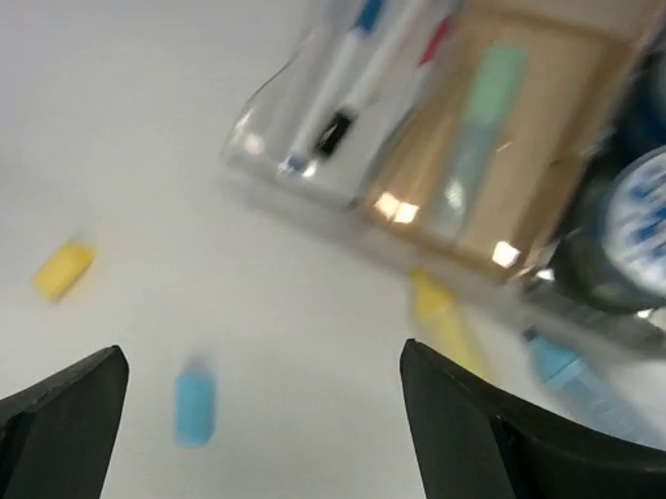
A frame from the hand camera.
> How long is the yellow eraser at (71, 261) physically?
4.5 centimeters
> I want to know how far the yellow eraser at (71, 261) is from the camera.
35.4 centimeters
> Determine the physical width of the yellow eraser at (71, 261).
2.3 centimeters
